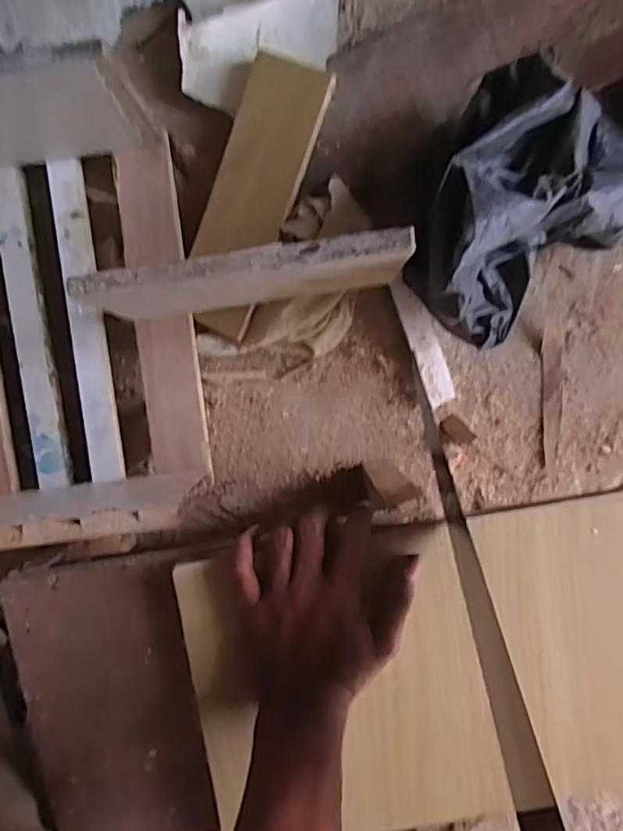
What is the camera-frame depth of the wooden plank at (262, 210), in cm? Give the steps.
Edges: (298, 62), (209, 330)
Real size across the line of sight ≈ 26.7 cm
Size in pixels = √((298 − 209)² + (330 − 62)²) = 282 px
Focal length ≈ 600 px
Depth = focal length × real size / size in pixels = 600 × 26.7 / 282 = 56.8 cm
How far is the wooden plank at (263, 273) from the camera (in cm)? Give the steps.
Edges: (77, 302), (416, 248)
Real size across the line of sight ≈ 24.9 cm
Size in pixels = √((416 − 77)² + (302 − 248)²) = 343 px
Depth = focal length × real size / size in pixels = 600 × 24.9 / 343 = 43.6 cm
